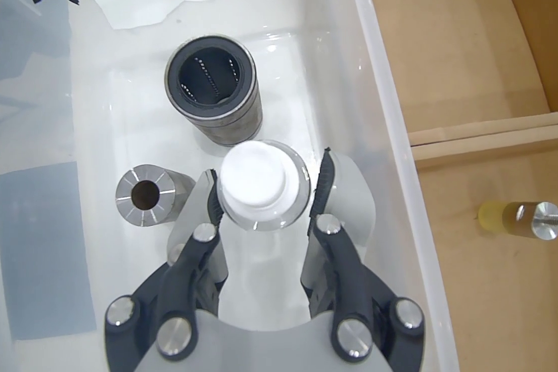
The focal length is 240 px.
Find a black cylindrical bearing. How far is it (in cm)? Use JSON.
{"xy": [210, 75], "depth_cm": 16.0}
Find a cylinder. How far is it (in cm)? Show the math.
Pixel: (153, 194)
Edge pixels: (143, 226), (161, 168)
Span in pixels = √((161 − 143)² + (226 − 168)²) = 61 px
Actual span ≈ 3.7 cm
Distance = focal length × actual span ÷ span in pixels = 240 × 3.7 ÷ 61 = 14.6 cm
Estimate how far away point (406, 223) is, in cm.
9.9
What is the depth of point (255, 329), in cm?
18.2
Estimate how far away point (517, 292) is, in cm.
17.8
